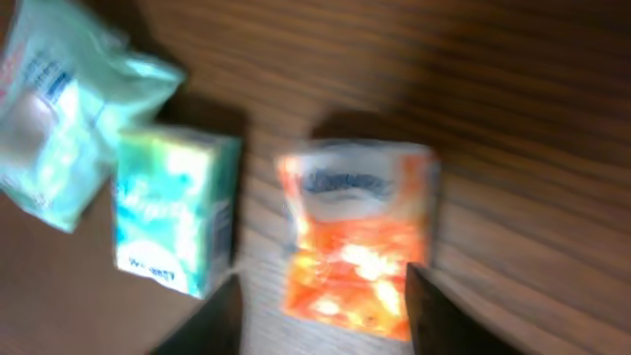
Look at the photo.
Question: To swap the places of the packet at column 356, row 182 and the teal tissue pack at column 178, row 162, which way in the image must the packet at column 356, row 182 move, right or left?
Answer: left

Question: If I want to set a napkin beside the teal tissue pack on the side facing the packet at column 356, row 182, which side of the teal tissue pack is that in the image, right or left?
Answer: right

